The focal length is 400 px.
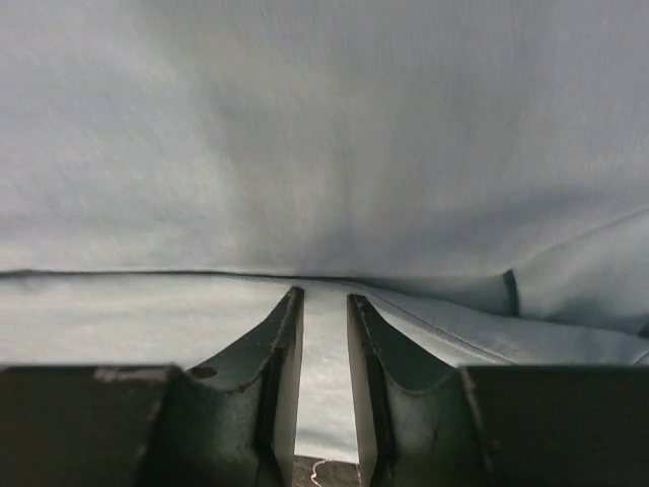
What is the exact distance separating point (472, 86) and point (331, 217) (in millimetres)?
58

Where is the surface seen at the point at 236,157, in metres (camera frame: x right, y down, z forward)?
(-0.030, -0.030, 0.130)

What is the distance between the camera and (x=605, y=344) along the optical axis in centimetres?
13.3

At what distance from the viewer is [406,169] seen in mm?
118

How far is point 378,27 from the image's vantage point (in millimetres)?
100

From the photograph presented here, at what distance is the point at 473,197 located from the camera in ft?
0.388

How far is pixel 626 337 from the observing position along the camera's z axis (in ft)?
0.432

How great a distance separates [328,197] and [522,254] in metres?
0.064

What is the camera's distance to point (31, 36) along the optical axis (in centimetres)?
11.3

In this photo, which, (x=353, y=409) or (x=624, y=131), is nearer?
(x=624, y=131)

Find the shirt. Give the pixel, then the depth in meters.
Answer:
(325, 131), 0.118 meters

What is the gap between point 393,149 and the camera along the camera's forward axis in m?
0.116

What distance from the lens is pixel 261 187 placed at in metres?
0.134

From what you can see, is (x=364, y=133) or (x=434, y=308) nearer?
(x=364, y=133)

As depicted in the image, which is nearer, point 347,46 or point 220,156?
point 347,46

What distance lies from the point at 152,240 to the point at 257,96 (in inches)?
2.94

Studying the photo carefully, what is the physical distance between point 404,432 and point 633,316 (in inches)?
4.52

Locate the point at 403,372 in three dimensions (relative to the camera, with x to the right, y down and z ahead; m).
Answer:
(0.014, 0.023, 0.075)
